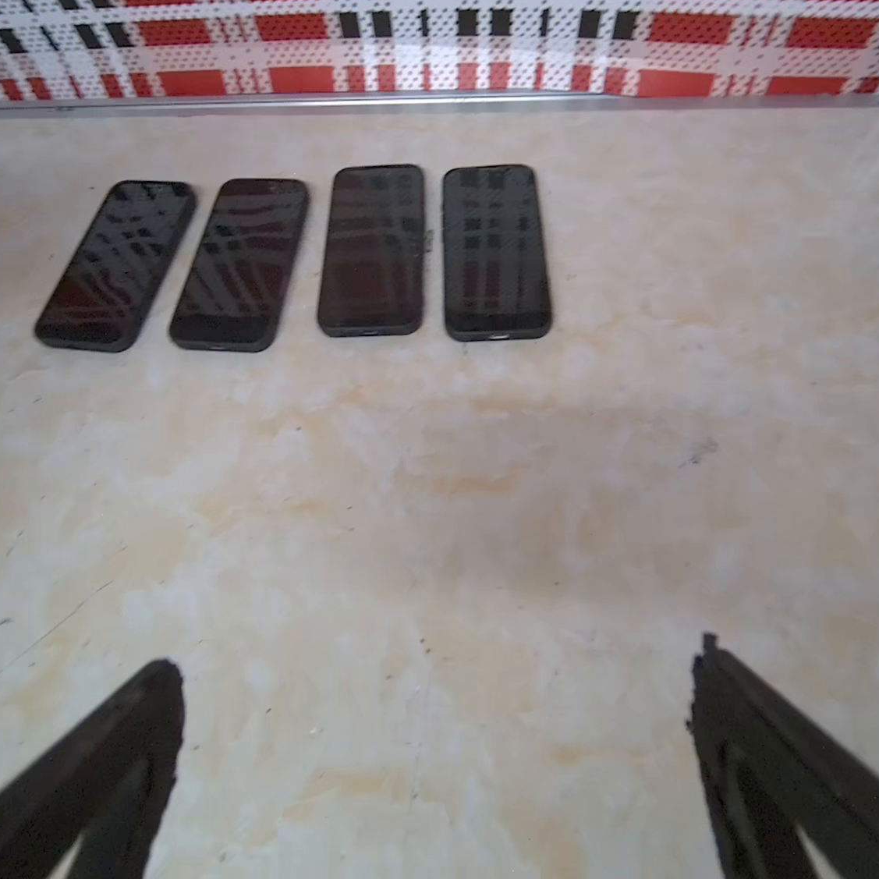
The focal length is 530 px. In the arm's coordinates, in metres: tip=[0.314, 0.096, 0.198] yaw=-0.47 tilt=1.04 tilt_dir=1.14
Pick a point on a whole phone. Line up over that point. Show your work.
Whole phone: at (373, 249)
Spot straight below the gripper: (454, 736)
Error right in the picture: about -0.052 m
Error up in the picture: about 0.285 m
Picture right, in the arm's axes = (cos(yaw), sin(yaw)) = (cos(-0.47), sin(-0.47)) = (0.892, -0.453)
Picture up, in the arm's axes = (-sin(yaw), cos(yaw)) = (0.453, 0.892)
Move = error right * picture right + error up * picture up = -0.052 * (0.892, -0.453) + 0.285 * (0.453, 0.892) = (0.083, 0.278) m
Goal = tip + move = (0.314, 0.096) + (0.083, 0.278) = (0.397, 0.374) m
Length of the move = sqrt(0.083^2 + 0.278^2) = 0.290 m
Lined up to begin with (within 0.02 m)? 0.290 >= 0.02, so no
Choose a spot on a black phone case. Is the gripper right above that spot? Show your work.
Black phone case: at (123, 344)
Spot straight below the gripper: (454, 736)
Error right in the picture: about -0.225 m
Error up in the picture: about 0.220 m
Picture right, in the arm's axes = (cos(yaw), sin(yaw)) = (cos(-0.47), sin(-0.47)) = (0.892, -0.453)
Picture up, in the arm's axes = (-sin(yaw), cos(yaw)) = (0.453, 0.892)
Move = error right * picture right + error up * picture up = -0.225 * (0.892, -0.453) + 0.220 * (0.453, 0.892) = (-0.101, 0.298) m
Goal = tip + move = (0.314, 0.096) + (-0.101, 0.298) = (0.213, 0.394) m
Length of the move = sqrt((-0.101)^2 + 0.298^2) = 0.315 m
Lined up (within 0.02 m)? 0.315 >= 0.02, so no
